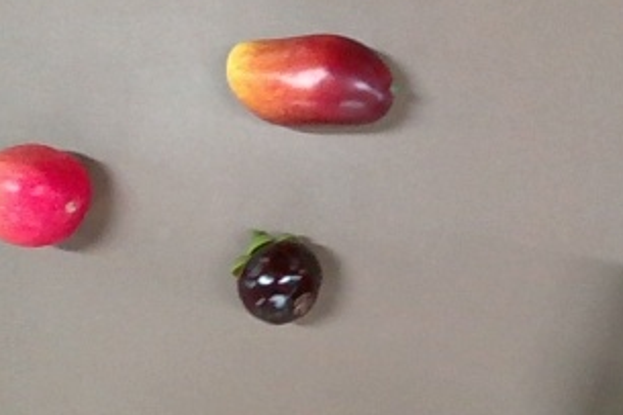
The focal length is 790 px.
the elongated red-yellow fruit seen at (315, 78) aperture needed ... 6.0cm
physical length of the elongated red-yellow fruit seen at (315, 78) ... 11.3cm
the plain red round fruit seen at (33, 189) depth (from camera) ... 55.8cm
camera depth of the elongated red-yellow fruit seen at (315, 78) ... 53.1cm
